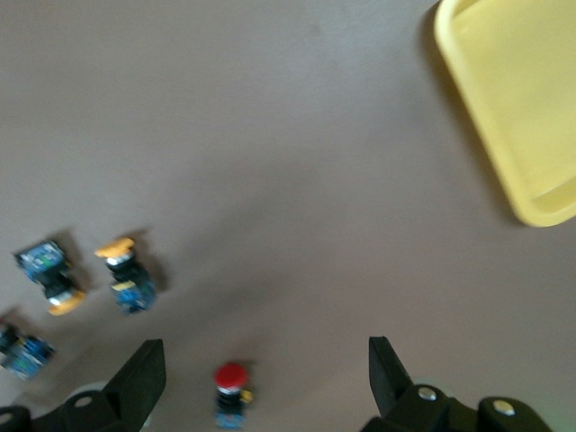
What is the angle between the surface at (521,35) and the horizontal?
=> 1°
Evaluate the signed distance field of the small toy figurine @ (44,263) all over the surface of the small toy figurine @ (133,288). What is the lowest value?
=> 1.8 inches
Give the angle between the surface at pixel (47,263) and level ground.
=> 52°
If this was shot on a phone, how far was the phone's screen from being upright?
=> 74°
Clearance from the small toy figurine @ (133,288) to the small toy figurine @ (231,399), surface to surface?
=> 4.7 inches
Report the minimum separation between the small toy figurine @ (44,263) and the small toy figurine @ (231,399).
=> 7.0 inches
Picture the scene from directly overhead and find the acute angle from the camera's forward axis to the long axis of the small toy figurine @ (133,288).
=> 16°
